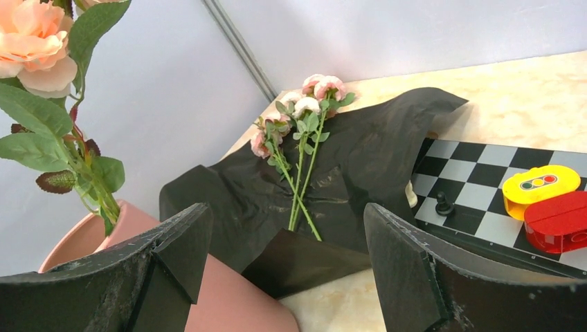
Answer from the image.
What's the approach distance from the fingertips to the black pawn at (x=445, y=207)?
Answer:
~0.113 meters.
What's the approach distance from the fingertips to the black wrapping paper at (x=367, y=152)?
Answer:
~0.264 meters.
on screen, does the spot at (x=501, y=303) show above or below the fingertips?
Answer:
Below.
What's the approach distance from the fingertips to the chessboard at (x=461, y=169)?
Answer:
~0.173 meters.
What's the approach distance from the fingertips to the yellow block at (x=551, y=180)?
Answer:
~0.099 meters.
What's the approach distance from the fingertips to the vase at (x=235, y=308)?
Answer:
~0.006 meters.
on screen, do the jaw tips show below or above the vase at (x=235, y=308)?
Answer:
Above.
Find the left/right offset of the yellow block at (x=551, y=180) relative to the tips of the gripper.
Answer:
Right by 0.260 meters.
